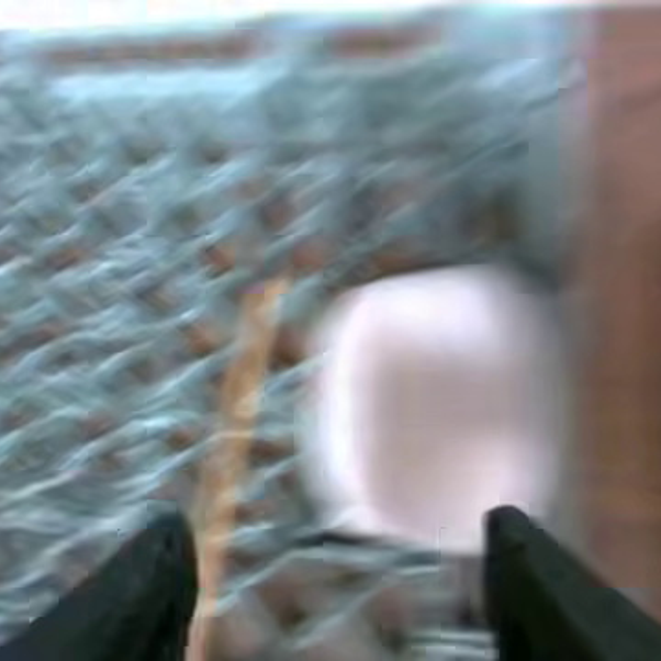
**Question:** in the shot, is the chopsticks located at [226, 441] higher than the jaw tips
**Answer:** Yes.

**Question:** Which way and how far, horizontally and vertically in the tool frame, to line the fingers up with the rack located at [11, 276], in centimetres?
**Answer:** Left 21.1 cm / down 6.9 cm.

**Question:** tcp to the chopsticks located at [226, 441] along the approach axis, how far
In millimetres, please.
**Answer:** 195 mm.

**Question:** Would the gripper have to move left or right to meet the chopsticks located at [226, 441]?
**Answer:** Left.

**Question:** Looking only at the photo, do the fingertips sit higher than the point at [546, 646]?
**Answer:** Yes.

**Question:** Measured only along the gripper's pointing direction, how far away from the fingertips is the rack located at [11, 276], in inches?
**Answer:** 11.9 in.

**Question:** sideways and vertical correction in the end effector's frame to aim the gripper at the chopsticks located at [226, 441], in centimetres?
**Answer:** Left 5.5 cm / down 12.5 cm.

